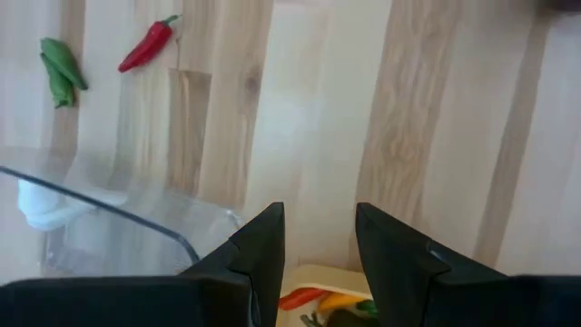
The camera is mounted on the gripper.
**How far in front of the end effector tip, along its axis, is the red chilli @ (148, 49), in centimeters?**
16.3

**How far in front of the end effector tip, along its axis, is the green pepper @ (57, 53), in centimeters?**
18.1

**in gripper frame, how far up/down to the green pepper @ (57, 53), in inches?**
up 2.4

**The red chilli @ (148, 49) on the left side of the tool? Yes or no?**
Yes

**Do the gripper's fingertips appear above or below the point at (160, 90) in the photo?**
Below

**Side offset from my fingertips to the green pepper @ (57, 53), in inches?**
left 8.7

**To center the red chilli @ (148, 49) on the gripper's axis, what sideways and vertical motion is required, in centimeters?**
left 13.1, up 6.4

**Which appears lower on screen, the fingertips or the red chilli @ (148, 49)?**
The fingertips

